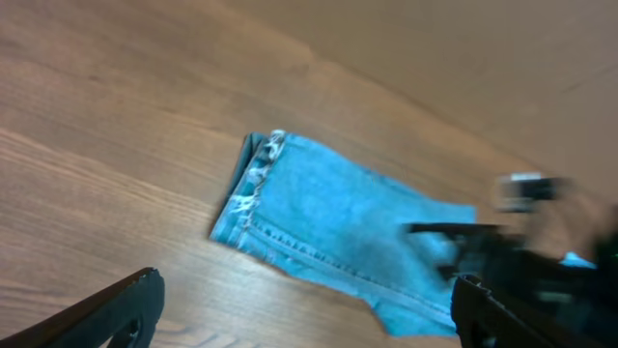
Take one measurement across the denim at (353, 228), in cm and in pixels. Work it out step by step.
Physical size ≈ 22.0 cm
Opposite edges: (329, 286), (377, 173)
Size in the image = sqrt((377 - 329)^2 + (286 - 173)^2) = 123 px
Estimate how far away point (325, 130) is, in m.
0.591
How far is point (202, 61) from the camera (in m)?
0.539
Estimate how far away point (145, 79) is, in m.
0.492
